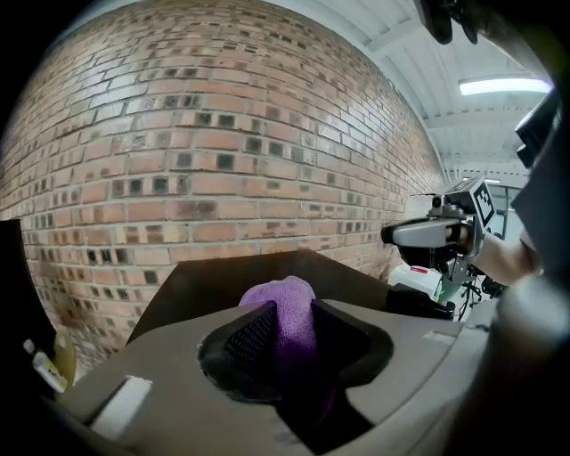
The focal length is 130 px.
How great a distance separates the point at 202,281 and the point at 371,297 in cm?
30.8

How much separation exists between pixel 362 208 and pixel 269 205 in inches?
17.48

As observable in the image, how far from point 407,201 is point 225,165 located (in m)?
0.939

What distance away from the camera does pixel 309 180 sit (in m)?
0.434

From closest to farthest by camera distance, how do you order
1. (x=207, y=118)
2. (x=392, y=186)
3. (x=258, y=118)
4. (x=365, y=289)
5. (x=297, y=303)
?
1. (x=297, y=303)
2. (x=365, y=289)
3. (x=207, y=118)
4. (x=258, y=118)
5. (x=392, y=186)

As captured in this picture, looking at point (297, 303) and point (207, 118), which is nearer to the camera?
point (297, 303)

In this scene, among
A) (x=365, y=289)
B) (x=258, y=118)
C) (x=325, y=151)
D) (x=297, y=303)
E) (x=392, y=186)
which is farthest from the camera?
(x=392, y=186)

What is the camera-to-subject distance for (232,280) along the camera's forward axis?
23.8cm

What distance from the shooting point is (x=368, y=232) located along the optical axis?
633 mm

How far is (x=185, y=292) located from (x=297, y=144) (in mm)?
477

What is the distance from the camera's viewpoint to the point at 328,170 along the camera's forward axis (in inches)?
18.17

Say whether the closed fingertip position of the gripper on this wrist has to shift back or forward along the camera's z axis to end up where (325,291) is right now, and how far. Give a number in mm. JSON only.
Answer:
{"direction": "forward", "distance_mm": 109}

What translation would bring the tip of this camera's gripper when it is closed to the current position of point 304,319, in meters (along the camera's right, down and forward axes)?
(0.002, 0.009, -0.028)

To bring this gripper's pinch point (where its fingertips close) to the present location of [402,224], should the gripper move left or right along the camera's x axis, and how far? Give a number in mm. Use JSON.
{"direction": "right", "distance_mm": 142}

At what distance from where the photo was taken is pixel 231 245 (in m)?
0.356

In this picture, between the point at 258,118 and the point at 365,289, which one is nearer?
the point at 365,289

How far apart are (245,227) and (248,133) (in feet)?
0.887

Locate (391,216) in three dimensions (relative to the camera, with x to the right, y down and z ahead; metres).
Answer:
(0.655, -0.076, 0.737)

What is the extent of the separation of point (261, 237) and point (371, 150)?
26.94 inches

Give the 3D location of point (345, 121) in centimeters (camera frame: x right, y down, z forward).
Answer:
(24.3, -46.6, 46.6)

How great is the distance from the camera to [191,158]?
27.4 centimetres

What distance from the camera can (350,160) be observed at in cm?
50.6

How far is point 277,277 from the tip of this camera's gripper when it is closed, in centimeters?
16.5

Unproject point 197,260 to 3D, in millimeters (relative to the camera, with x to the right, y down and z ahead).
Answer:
(-238, 83, 306)

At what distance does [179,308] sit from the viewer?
140 mm

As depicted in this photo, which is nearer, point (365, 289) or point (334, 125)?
point (365, 289)

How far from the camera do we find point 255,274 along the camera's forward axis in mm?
271
